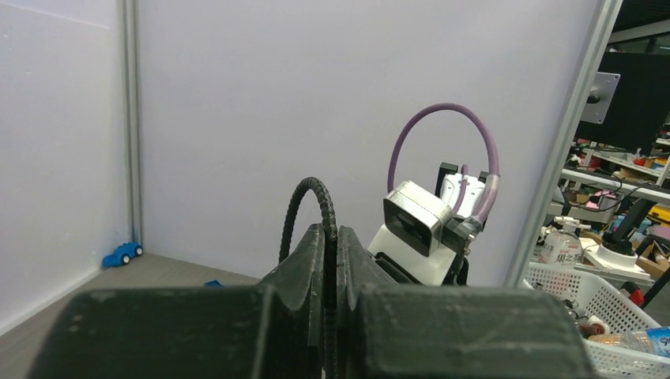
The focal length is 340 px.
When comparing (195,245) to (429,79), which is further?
(195,245)

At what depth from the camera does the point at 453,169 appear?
20.88 inches

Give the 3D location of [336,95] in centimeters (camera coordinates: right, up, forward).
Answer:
(0.4, 22.0, 79.1)

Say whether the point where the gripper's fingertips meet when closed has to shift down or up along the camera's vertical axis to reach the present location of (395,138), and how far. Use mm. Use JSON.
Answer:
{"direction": "up", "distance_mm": 140}

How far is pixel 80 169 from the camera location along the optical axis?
764mm

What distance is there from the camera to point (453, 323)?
0.106ft

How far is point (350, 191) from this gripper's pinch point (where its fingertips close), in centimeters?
69.8

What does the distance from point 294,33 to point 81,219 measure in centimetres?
65.8

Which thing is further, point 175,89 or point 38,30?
point 175,89

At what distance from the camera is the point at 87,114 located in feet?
2.47

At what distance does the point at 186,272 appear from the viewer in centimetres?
90.1

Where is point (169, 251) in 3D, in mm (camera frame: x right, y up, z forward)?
(-476, -175, 976)

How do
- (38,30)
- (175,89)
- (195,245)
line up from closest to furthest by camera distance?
(38,30), (175,89), (195,245)

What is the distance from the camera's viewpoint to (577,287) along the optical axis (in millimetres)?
1001

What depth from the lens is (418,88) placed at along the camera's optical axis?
76.1cm

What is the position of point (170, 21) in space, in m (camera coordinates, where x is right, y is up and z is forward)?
(-0.391, 0.401, 0.803)

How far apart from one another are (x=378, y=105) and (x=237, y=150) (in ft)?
1.21

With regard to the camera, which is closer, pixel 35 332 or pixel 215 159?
pixel 35 332

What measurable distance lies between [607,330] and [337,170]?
788mm

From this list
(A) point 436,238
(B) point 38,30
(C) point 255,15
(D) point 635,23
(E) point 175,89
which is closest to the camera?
(A) point 436,238

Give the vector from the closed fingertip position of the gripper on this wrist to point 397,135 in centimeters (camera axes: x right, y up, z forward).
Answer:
(14.7, 14.7, 64.4)

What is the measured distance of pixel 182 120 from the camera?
0.87 m

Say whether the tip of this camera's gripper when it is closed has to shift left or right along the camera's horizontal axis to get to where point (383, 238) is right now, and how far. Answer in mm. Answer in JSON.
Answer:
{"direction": "right", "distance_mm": 40}

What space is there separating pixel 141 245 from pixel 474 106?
0.94 m

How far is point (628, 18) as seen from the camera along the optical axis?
19.117 ft

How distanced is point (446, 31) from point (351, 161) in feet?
1.14

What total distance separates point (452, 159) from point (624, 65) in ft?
1.49
